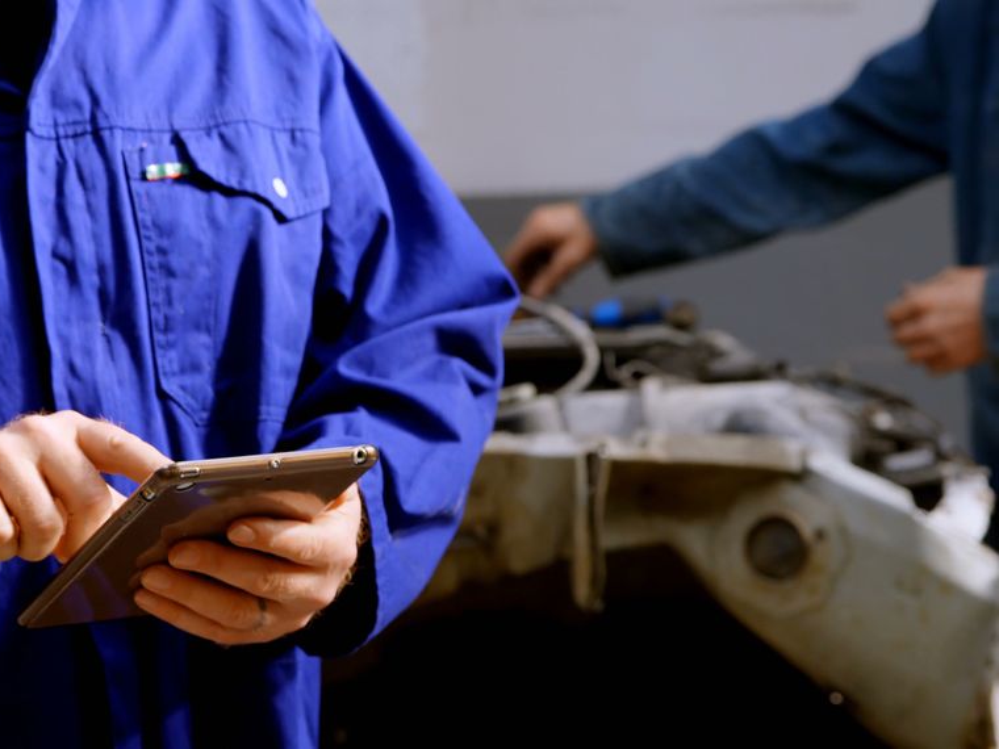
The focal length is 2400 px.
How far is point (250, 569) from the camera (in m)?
1.283
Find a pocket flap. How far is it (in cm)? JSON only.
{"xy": [264, 164], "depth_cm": 144.0}
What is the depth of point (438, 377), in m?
1.450
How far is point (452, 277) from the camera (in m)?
1.488
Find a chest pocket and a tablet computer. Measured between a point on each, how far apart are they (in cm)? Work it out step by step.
Chest pocket: pixel (230, 263), depth ≈ 143.0 cm
Tablet computer: pixel (185, 519), depth ≈ 125.3 cm
Difference across the image ≈ 14.3 cm
Depth difference = 143.0 - 125.3 = 17.7 cm
Straight-line distance = √(difference across the image² + depth difference²) = √(14.3² + 17.7²) = 22.8 cm
